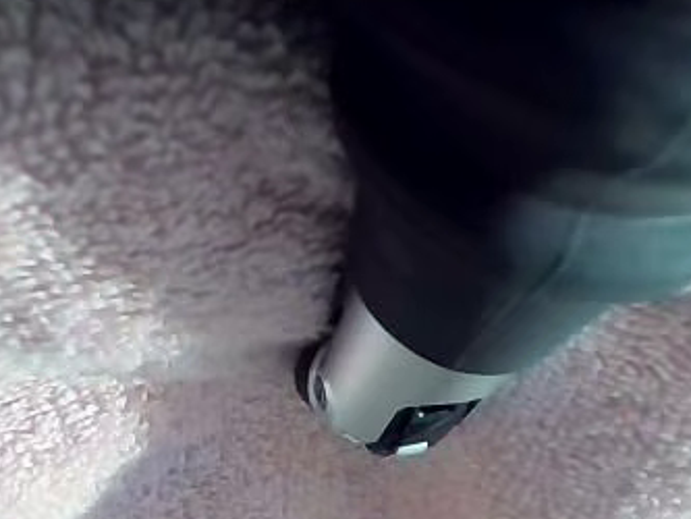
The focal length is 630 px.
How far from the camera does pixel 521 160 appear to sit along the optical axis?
0.072m

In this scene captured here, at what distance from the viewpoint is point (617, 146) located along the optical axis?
6.8 cm

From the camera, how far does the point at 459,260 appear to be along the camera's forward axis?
86 millimetres

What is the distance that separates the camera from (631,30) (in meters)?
0.063

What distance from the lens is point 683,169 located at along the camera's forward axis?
0.072 m

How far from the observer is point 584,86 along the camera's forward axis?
0.212 feet

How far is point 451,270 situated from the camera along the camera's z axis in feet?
0.296

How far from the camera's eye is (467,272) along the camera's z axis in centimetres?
8.8
